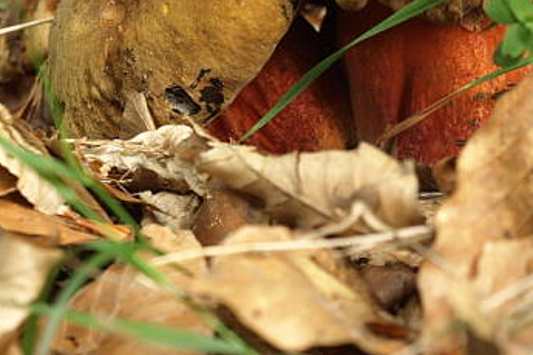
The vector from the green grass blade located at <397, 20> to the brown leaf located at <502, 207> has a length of 76mm.
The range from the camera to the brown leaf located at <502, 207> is 315mm.
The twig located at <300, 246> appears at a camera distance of 309mm.
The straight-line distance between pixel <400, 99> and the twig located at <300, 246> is 118mm.
